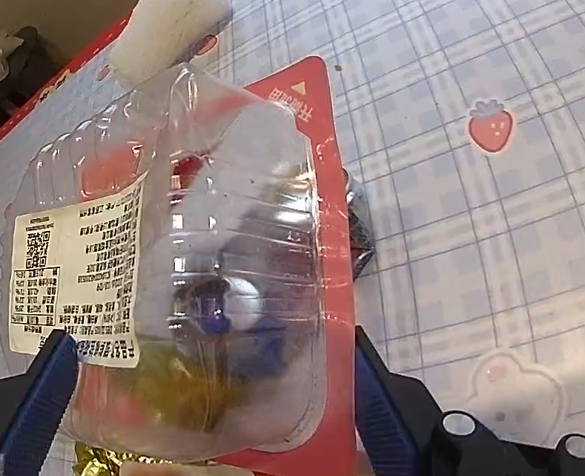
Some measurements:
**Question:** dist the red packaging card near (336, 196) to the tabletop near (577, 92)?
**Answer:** That's roughly 16.1 cm.

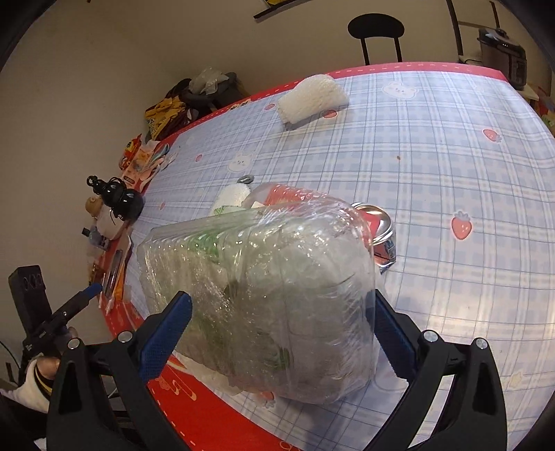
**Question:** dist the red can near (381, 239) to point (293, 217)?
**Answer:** That's roughly 12.4 cm.

